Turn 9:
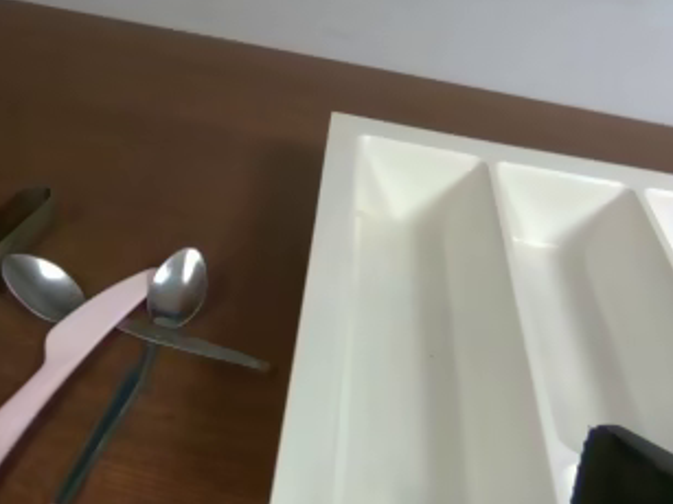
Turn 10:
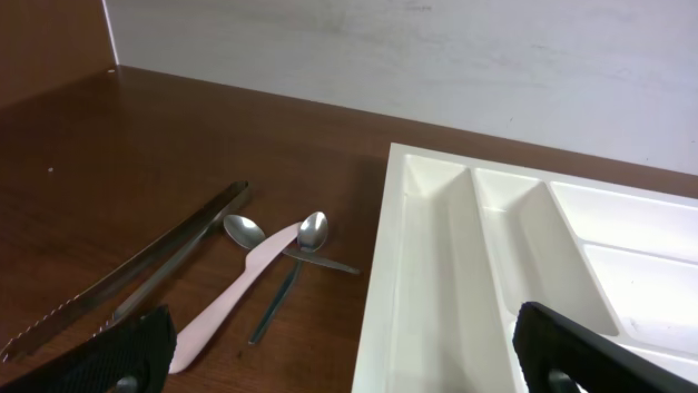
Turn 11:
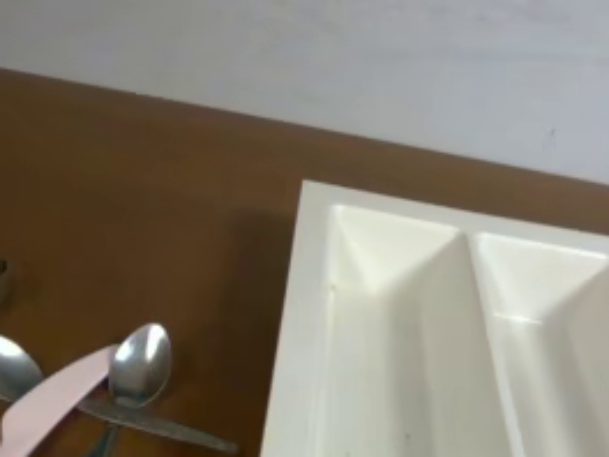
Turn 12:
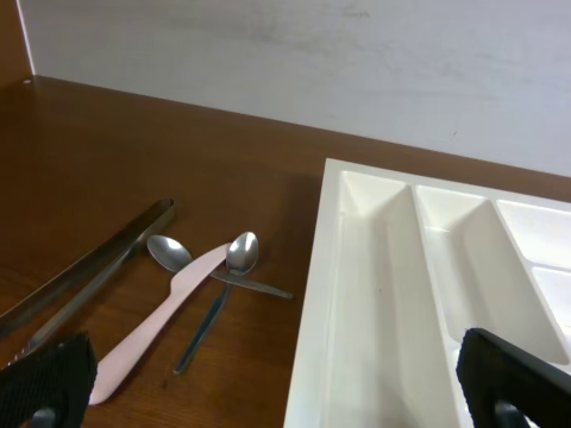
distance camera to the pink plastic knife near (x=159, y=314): 29 cm
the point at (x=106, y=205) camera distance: 39 cm
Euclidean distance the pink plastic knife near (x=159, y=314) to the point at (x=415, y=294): 20 cm
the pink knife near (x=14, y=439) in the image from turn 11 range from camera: 29 cm
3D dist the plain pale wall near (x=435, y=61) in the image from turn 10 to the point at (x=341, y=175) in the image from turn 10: 25 cm
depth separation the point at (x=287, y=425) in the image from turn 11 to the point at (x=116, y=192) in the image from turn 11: 21 cm
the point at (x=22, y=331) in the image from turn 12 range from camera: 26 cm
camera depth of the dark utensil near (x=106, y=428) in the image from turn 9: 28 cm
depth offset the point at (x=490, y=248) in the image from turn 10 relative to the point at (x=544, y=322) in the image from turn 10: 21 cm
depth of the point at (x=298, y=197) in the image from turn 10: 40 cm
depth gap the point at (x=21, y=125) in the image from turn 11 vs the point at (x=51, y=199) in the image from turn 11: 8 cm
